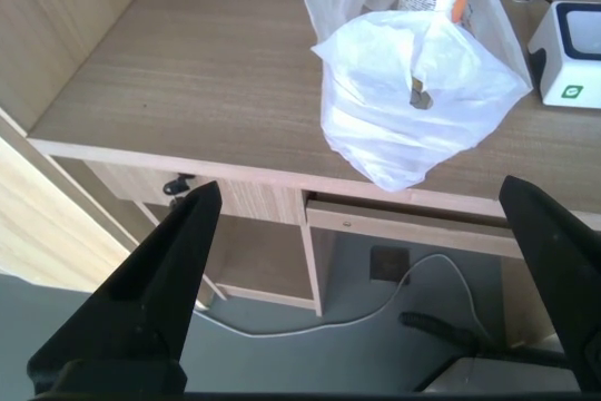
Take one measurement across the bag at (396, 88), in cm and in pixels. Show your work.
True size ≈ 18.8 cm
Edges: (311, 23), (472, 146)
Apparent size = √((472 - 311)² + (146 - 23)²) = 203 px
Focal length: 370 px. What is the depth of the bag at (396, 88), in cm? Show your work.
Depth = focal length × true size / apparent size = 370 × 18.8 / 203 = 34.3 cm
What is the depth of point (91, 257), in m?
0.692
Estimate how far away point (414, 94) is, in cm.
28.3
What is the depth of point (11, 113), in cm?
38.7
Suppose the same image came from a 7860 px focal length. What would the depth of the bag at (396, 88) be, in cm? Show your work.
Depth = focal length × true size / apparent size = 7860 × 18.8 / 203 = 727.9 cm
